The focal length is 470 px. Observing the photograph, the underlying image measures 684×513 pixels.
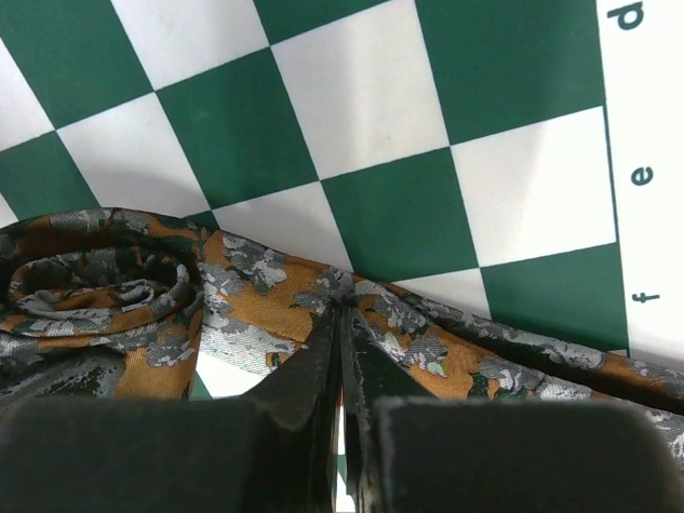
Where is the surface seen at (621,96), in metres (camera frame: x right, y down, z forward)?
(0.066, -0.038, 0.109)

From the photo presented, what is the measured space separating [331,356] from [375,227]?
4.9 cm

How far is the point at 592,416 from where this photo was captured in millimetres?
33

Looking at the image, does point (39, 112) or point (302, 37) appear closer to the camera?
point (302, 37)

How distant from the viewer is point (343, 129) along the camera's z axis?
0.126 meters

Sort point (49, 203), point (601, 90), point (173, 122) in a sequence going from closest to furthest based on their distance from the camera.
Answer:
point (601, 90) → point (173, 122) → point (49, 203)

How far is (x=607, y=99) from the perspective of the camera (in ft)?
0.362

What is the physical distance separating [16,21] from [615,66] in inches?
6.19

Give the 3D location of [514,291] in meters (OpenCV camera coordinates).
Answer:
(0.052, 0.010, 0.139)

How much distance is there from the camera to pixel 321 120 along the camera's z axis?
4.98 inches

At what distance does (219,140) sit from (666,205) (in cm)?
12.2

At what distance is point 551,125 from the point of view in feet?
0.379

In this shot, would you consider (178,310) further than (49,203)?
No

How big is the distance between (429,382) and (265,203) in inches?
2.86

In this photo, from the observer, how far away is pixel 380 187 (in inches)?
5.20

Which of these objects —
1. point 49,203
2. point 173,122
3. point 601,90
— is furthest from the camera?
point 49,203

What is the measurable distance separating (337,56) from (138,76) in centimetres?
5.7

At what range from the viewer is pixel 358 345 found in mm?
108

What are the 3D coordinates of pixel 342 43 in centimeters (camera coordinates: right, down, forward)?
(0.0, -5.3, 11.6)

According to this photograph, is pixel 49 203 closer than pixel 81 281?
No

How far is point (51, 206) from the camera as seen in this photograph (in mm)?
159

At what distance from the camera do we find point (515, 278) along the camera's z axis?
13.7 centimetres

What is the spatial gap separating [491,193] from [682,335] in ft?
0.236
